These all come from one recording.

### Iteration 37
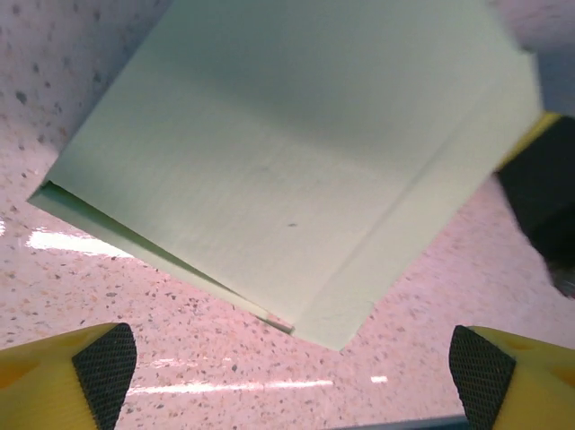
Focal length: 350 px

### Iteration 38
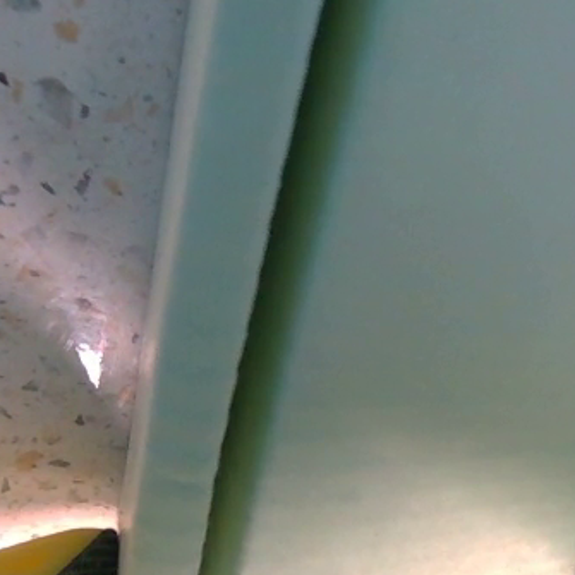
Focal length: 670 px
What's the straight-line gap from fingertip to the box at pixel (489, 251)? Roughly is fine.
2 in
